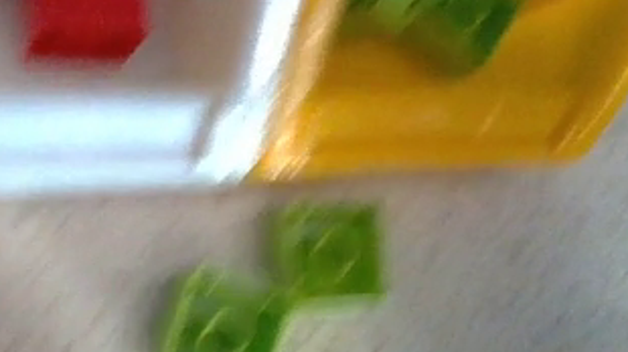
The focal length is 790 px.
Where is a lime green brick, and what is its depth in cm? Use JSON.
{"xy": [221, 330], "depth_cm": 22.2}
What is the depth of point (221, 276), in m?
0.222
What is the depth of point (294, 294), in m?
0.228
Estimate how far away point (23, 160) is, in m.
0.196
